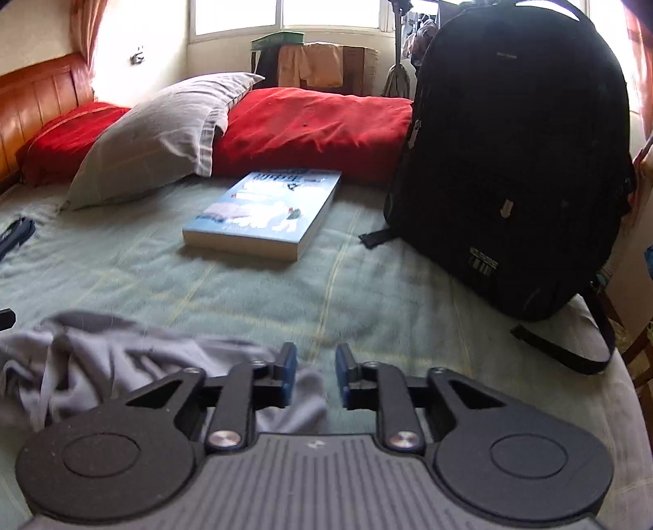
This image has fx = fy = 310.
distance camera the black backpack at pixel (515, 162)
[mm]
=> about 293 mm
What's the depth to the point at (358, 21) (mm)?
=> about 1664 mm
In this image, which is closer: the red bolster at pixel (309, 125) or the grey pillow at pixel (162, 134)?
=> the grey pillow
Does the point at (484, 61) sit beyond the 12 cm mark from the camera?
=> yes
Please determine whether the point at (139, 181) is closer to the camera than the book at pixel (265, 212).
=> no
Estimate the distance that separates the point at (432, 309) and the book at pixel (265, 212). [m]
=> about 0.271 m
